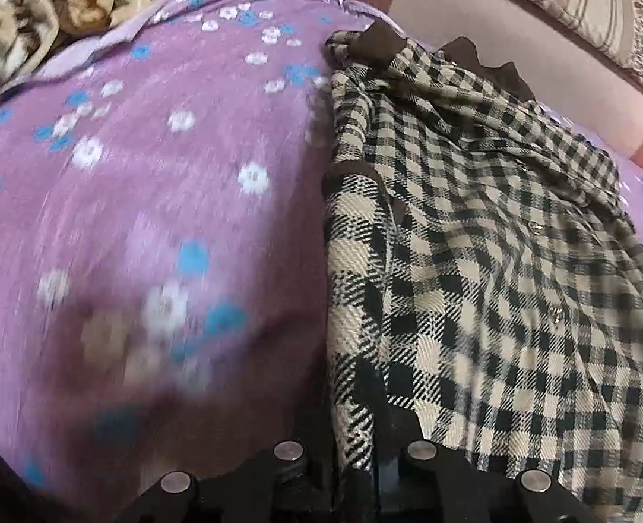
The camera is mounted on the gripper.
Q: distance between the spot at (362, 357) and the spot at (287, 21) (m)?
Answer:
0.487 m
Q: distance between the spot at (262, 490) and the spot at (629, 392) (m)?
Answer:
0.290 m
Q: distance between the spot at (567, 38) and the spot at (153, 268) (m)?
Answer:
0.780 m
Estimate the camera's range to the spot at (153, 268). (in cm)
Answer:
18.9 cm
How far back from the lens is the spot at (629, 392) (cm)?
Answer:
19.8 cm
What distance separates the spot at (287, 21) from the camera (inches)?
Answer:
16.9 in
